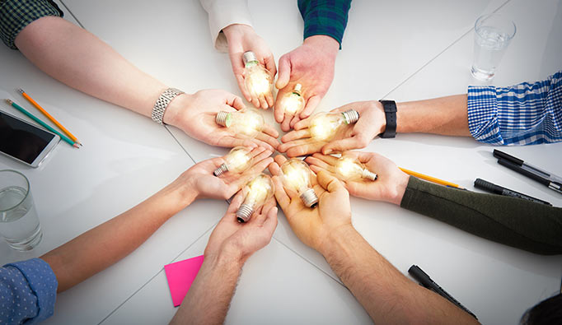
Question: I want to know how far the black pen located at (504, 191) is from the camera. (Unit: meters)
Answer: About 0.692 m

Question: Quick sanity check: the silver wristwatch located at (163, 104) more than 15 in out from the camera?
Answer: Yes

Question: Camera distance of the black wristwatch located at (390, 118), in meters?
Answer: About 0.743 m

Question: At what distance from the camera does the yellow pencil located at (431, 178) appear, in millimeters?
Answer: About 713 mm

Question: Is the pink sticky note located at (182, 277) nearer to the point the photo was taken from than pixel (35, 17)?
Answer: Yes

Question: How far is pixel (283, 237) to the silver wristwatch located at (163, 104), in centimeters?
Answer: About 33.2 cm

